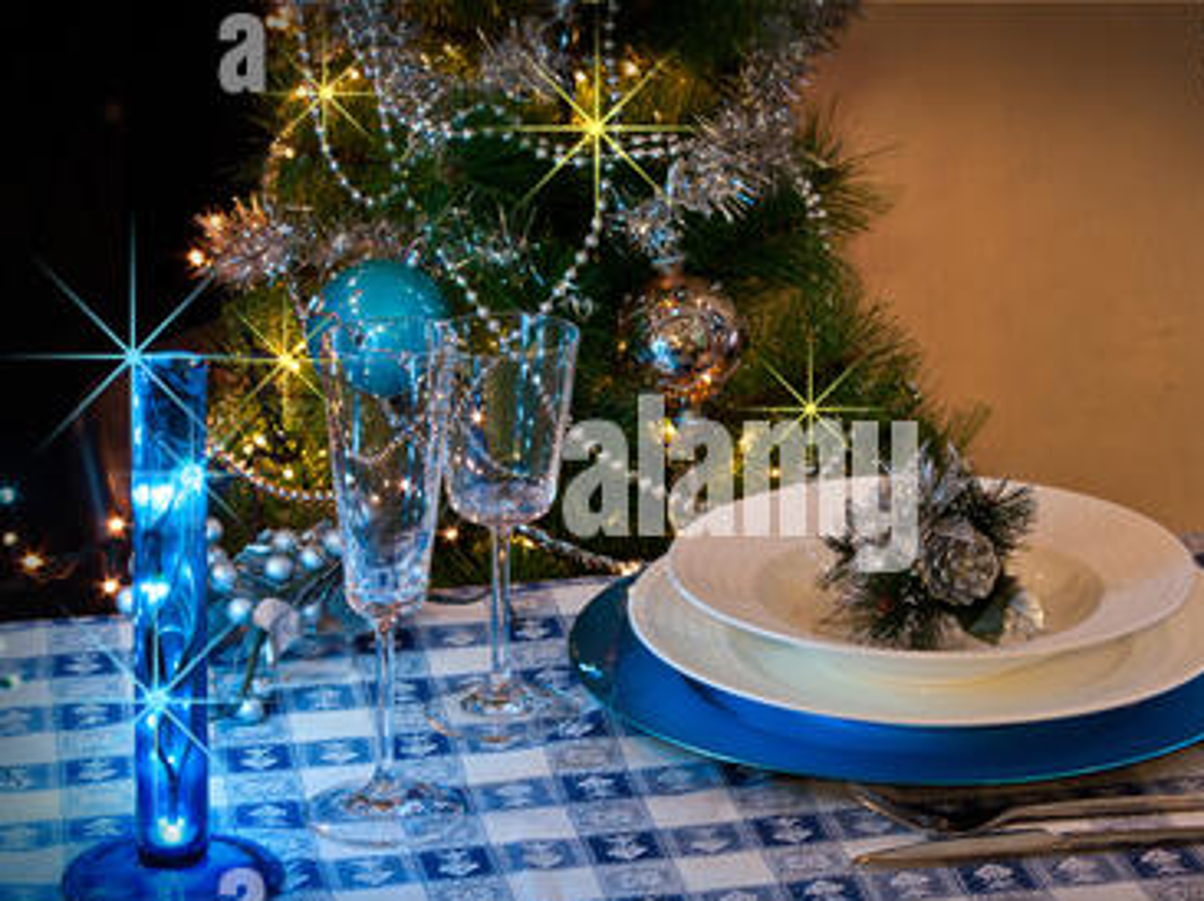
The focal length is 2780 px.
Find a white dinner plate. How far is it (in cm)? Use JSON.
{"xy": [939, 698], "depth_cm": 125.6}
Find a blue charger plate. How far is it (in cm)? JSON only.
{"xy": [899, 744], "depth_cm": 123.8}
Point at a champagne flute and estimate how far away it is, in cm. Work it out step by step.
Position in the image: (389, 544)
Edge pixels: (383, 846), (389, 320)
Apparent size = sqrt((389 - 383)^2 + (846 - 320)^2) = 526 px
Physical size ≈ 22.8 cm
Depth = focal length * physical size / apparent size = 2780 * 22.8 / 526 = 120.5 cm
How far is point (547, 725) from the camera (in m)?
1.302
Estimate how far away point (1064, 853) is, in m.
1.176
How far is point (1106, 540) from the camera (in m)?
1.416
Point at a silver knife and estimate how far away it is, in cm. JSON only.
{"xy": [1057, 843], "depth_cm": 117.6}
